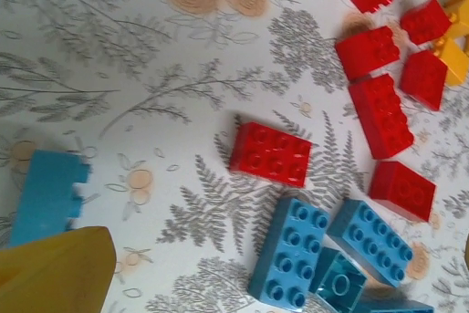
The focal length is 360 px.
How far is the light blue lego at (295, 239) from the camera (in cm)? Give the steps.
Actual size ≈ 6.3 cm
Edges: (273, 305), (308, 204)
Apparent size = √((308 - 273)² + (305 - 204)²) = 107 px
Distance = focal length · actual size / apparent size = 360 · 6.3 / 107 = 21.2 cm
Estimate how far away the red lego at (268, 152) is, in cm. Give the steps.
Actual size ≈ 5.0 cm
Edges: (235, 144), (307, 162)
Apparent size = √((307 - 235)² + (162 - 144)²) = 74 px
Distance = focal length · actual size / apparent size = 360 · 5.0 / 74 = 24.3 cm
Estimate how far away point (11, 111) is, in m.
0.179
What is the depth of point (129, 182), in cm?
20.0
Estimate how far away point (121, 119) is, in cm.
20.4
